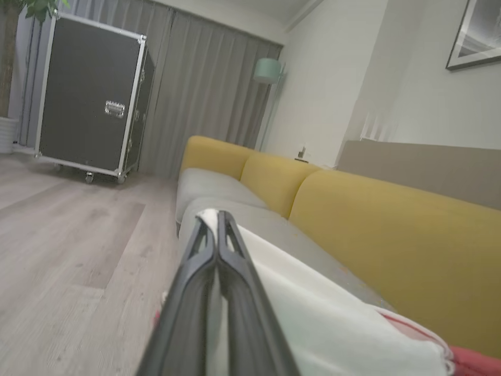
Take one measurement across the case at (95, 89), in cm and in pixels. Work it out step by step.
Real size ≈ 117.9 cm
Endpoints: (82, 170), (107, 25)
Apparent size = sqrt((107 - 82)^2 + (170 - 25)^2) = 147 px
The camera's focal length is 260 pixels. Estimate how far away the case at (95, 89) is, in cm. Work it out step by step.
Distance from the camera = focal length * real size / apparent size = 260 * 117.9 / 147 = 208.5 cm
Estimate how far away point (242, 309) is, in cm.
6.6
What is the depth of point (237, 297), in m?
0.07
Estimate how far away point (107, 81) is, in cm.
206.2
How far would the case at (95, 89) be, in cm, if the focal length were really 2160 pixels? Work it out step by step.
Distance from the camera = focal length * real size / apparent size = 2160 * 117.9 / 147 = 1732.4 cm
